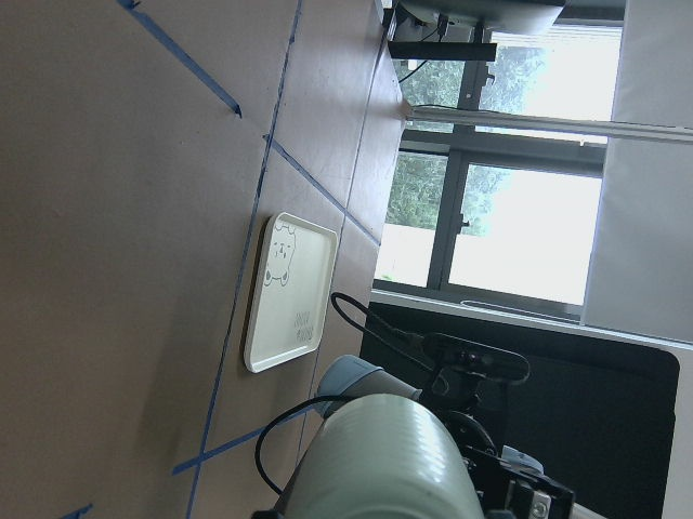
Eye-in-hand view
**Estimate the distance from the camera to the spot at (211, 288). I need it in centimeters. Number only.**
55.4

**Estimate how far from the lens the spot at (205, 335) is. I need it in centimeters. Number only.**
55.6

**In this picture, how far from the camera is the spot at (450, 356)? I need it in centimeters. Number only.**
41.9

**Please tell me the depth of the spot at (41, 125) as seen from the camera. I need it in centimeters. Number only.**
31.7

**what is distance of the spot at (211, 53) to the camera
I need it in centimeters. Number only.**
48.2

